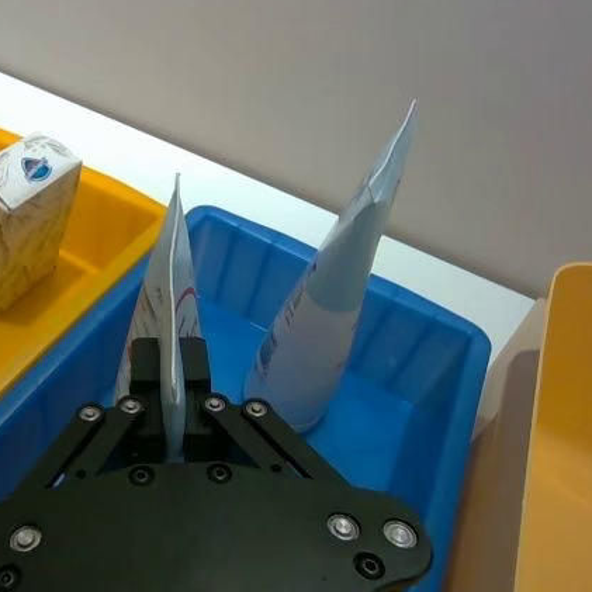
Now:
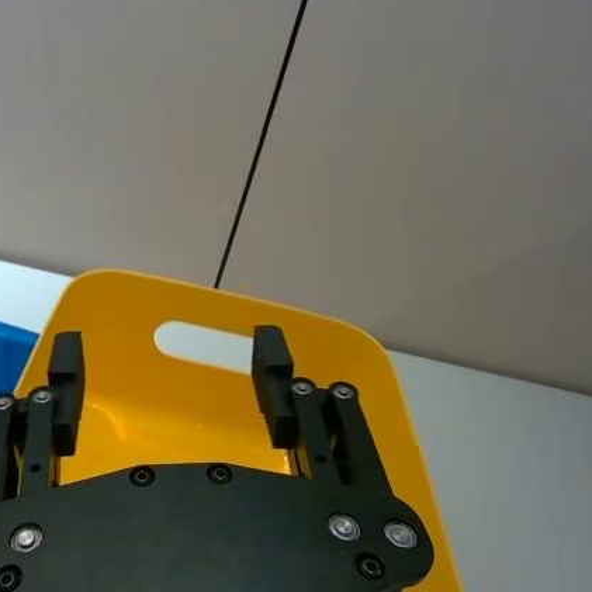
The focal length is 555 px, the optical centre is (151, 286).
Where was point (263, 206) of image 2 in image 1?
out of view
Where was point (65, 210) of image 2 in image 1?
[475, 180]
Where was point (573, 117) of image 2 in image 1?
out of view
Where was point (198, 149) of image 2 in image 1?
out of view
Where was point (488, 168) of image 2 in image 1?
out of view
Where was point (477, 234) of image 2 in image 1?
out of view
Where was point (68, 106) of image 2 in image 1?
[545, 51]
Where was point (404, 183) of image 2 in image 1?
out of view
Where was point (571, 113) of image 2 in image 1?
out of view
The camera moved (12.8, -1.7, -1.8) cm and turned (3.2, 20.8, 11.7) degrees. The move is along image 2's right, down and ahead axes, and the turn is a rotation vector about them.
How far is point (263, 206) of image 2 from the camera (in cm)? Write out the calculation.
Match in image 1: out of view, so can't triangulate
Depth: about 41.1 cm
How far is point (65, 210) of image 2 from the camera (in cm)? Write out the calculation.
Match in image 1: (475, 180)
Lens distortion: small
Corrected for the turn = (475, 180) rotated by (-3.2, -20.8, -11.7) degrees = (222, 186)
Disparity in x = 222 - 65 = 157 px
Pixels from centre = 222 - 151 = 71 px
Depth = (focal length * move right - pixels from centre * move ahead) / disparity = (555 * 12.8 - 71 * (-1.8)) / 157 = (7104 - (-127.8)) / 157 = 7231.8 / 157 = 46.1 cm
